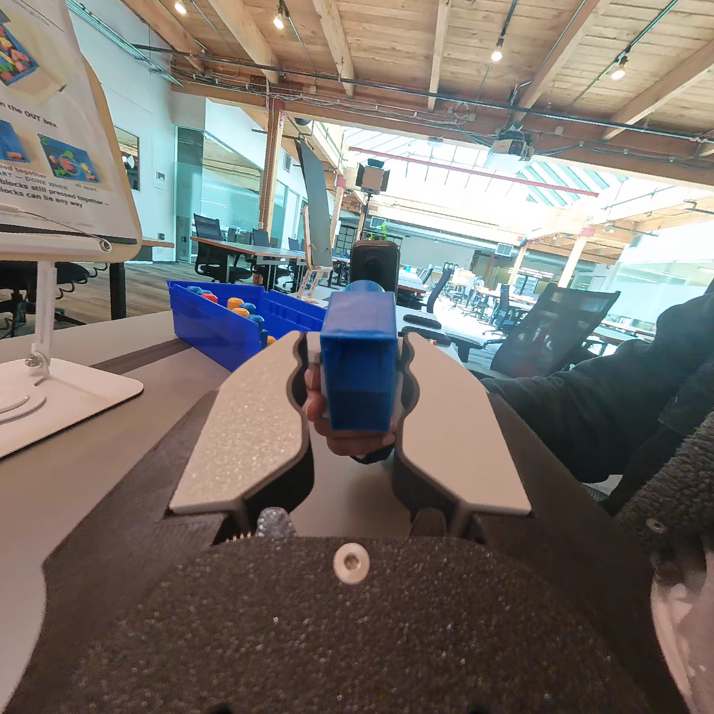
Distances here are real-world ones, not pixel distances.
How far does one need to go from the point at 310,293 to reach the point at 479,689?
4.669 ft

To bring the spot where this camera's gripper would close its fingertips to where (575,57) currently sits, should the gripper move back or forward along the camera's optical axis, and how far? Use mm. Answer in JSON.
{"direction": "forward", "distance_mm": 3038}

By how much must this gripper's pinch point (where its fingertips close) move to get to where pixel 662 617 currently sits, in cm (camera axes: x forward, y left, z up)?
(8.2, -23.1, -20.5)

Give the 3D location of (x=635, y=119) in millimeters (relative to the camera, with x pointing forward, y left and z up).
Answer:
(3485, -3238, 2758)

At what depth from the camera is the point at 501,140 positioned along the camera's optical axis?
13.333ft

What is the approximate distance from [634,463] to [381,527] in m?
0.279

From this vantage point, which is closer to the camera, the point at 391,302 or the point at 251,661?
the point at 251,661

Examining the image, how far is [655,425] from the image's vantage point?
1.058 ft

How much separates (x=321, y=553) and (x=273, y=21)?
5672mm

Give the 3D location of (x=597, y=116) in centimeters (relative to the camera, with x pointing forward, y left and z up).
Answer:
(391.7, -314.3, 313.8)

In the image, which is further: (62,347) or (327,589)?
(62,347)

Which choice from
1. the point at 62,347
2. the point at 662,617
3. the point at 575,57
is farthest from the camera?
the point at 575,57

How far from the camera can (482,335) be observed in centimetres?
433.2

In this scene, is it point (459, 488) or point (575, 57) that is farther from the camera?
point (575, 57)

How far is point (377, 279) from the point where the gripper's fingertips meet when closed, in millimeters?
146

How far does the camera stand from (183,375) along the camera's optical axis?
1.452 feet

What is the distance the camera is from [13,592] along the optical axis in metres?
0.167

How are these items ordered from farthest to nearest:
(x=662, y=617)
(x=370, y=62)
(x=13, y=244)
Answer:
1. (x=370, y=62)
2. (x=13, y=244)
3. (x=662, y=617)

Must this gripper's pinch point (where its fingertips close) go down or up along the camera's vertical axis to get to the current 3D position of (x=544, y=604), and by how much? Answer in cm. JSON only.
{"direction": "down", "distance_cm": 4.6}

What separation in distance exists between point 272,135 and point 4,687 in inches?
247.28

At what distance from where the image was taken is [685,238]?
15.763ft

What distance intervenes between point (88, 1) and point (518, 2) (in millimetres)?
4842

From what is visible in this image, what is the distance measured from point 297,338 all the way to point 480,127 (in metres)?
5.613

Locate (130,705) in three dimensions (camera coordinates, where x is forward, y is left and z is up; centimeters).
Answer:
(3.6, 2.7, -4.2)

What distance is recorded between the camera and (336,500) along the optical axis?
27.8 cm

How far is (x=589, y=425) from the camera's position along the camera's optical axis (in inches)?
13.65

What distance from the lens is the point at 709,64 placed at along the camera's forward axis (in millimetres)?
2654
